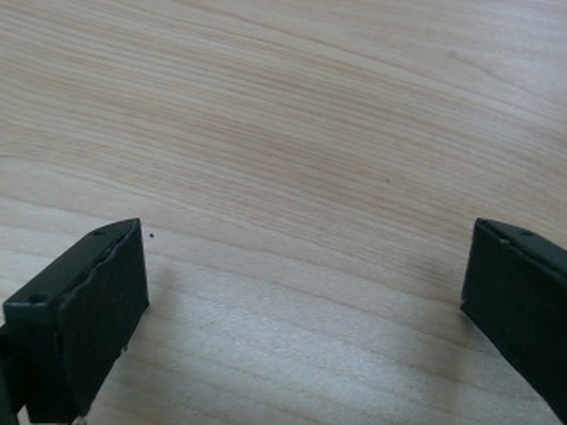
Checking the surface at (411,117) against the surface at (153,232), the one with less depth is the surface at (153,232).
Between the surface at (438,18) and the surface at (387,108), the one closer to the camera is the surface at (387,108).
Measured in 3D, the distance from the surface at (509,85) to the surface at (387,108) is 2 inches.
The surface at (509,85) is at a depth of 6 inches.
